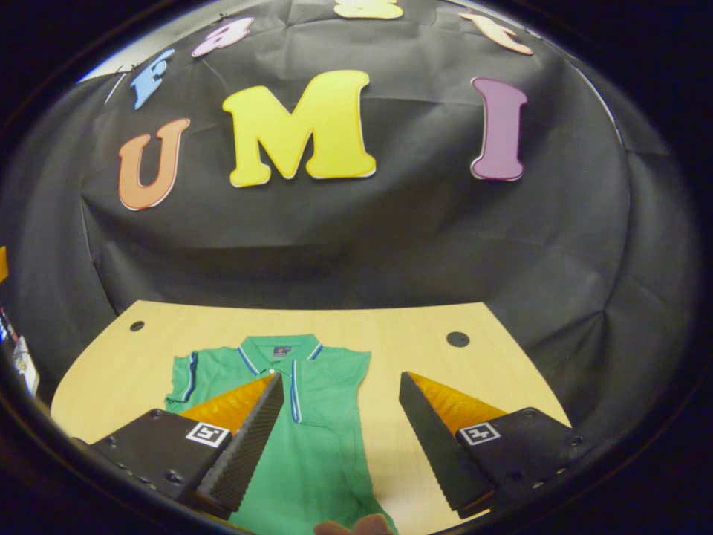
0.6 m — is the spot at column 492, row 361 closer than that to the camera? Yes or no?
Yes.
What's the range from the camera to the spot at column 323, row 97? A rough figure will do.
0.38 m.
How far does the camera sit from the spot at column 216, row 236? A rough figure will do.
0.52 m.
